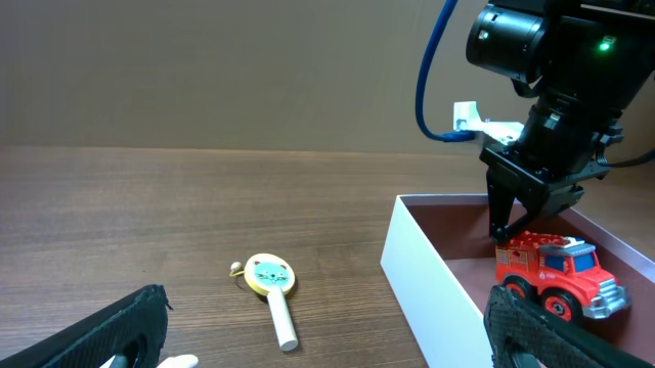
Please report the left/right offset of the cat-faced rattle near [269, 276] from the gripper. -> 56 mm left
Is the red plastic toy truck near [549, 270] at a distance of less than 100 mm from the tips of the gripper fingers? (Y/N) -> N
Moving forward 300 mm along where it's aimed, does the hand stay short of the cat-faced rattle near [269, 276]? (Y/N) -> N
